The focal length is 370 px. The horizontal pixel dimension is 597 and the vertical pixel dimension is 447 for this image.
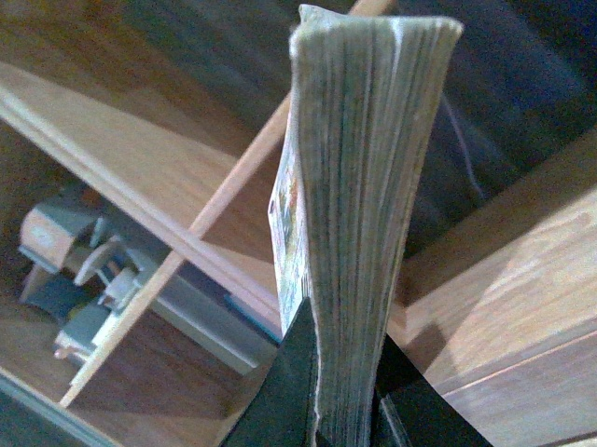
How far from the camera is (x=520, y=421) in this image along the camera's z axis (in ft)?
1.41

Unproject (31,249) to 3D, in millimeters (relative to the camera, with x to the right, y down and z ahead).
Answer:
(-452, 37, 623)

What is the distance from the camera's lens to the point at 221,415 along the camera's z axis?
947 mm

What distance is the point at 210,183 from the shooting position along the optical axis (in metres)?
0.49

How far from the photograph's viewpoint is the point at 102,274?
64.6 cm

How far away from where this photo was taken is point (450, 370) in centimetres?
43.5

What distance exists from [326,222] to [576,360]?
1.396 feet

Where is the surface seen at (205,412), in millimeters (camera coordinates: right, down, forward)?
(-233, 466, 929)

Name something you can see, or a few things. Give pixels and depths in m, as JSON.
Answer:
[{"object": "white book", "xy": [359, 187], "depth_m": 0.061}, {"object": "shelf board", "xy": [503, 279], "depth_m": 0.462}]

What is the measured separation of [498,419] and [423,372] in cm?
9.5

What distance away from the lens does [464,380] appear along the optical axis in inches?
16.50

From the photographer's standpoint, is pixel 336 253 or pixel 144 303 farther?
pixel 144 303

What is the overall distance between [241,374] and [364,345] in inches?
42.12

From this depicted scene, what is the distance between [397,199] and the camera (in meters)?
0.06

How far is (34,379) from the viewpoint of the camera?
29.89 inches

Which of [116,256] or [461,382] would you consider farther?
[116,256]

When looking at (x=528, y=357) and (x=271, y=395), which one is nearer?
(x=271, y=395)

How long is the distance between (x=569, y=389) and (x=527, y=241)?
17.5cm
